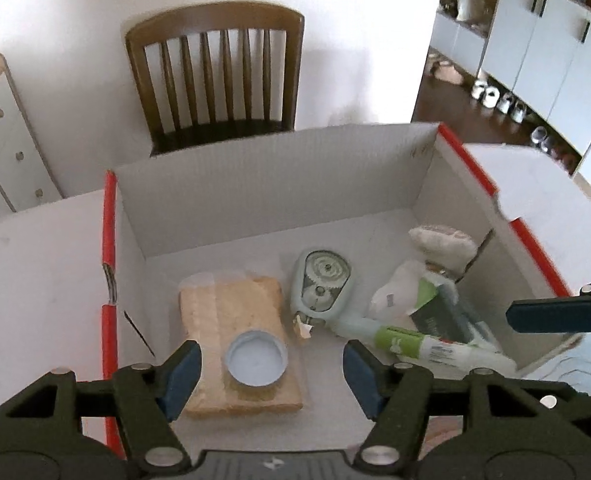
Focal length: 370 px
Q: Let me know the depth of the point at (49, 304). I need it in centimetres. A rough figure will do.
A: 28 cm
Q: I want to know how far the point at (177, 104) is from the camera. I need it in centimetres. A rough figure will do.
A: 93 cm
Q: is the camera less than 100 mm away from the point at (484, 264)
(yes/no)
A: no
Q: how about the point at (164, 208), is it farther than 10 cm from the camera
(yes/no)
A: yes
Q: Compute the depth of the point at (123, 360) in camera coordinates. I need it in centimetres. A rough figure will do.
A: 17 cm
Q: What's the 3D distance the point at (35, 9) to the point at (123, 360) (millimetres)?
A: 929 mm
